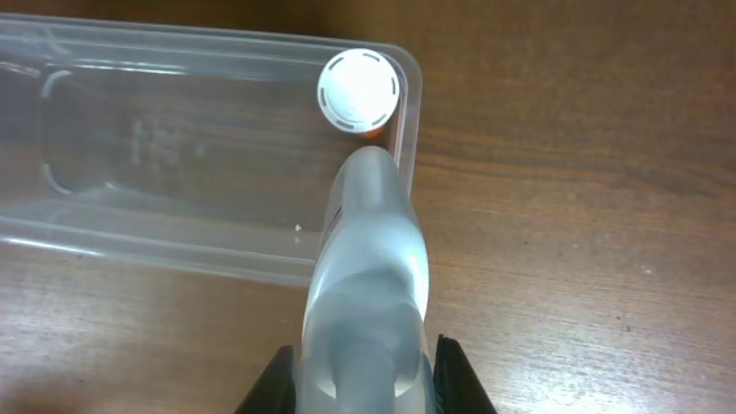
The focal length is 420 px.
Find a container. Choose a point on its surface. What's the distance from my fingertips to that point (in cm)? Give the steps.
Where the fingertips would meet: at (339, 369), depth ~ 9.5 cm
Container: at (134, 142), depth ~ 34.3 cm
Forward = object depth - fingertip depth = 34.3 - 9.5 = 24.8 cm
Right of the fingertips ~ -16.8 cm
Down from the fingertips ~ -9.4 cm
Distance = sqrt(forward**2 + right**2 + down**2) = sqrt(24.8**2 + (-16.8)**2 + (-9.4)**2) = 31.4 cm
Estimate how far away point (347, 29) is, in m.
0.310
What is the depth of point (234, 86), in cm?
32.7
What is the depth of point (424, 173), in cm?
31.8
